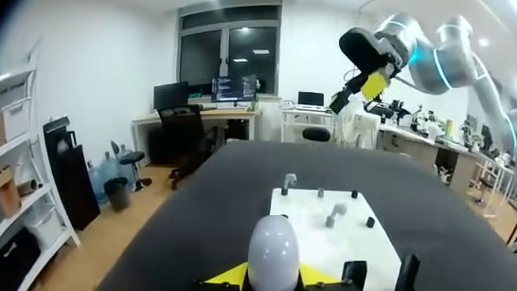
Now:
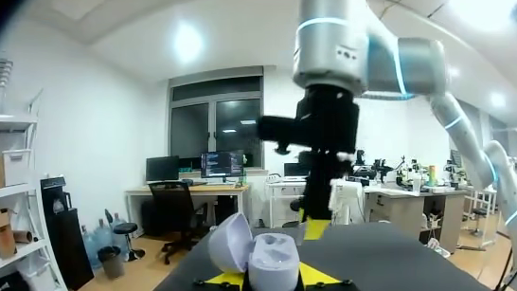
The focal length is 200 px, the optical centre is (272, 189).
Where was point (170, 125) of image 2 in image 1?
[180, 53]
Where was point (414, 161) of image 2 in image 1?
[431, 112]
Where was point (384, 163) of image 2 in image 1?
[402, 105]
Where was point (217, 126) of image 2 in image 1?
[229, 52]
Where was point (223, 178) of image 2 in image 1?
[235, 103]
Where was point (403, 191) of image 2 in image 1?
[419, 137]
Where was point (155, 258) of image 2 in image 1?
[163, 185]
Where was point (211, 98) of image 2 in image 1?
[224, 25]
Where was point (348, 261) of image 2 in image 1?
[376, 179]
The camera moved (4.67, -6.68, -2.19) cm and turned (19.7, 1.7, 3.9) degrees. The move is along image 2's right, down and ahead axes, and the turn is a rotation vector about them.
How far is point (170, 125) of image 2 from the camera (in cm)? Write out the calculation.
Same point in image 1: (180, 53)
Lens distortion: too large to triangulate
Depth by eye ~ 298.8 cm
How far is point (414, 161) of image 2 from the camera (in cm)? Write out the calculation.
Same point in image 1: (431, 112)
Lens distortion: too large to triangulate
Depth by eye ~ 207.3 cm
